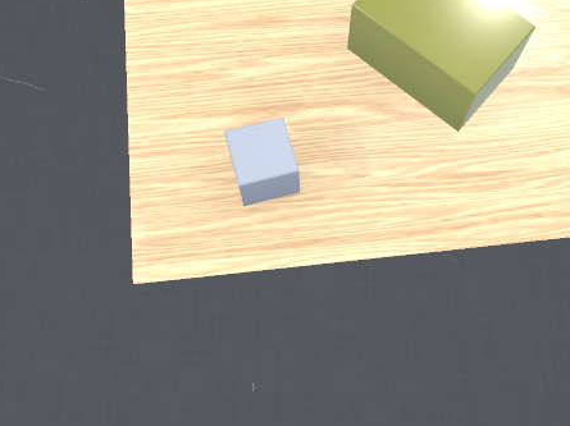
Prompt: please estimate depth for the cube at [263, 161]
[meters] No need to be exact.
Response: About 0.41 meters.

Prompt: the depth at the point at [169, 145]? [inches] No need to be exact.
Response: About 18 inches.

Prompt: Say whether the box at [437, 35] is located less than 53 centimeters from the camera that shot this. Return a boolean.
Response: True

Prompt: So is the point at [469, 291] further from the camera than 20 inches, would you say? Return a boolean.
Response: False

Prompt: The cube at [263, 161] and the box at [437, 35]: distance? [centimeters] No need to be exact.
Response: About 14 centimeters.

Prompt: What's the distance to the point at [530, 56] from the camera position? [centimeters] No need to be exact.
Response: About 47 centimeters.

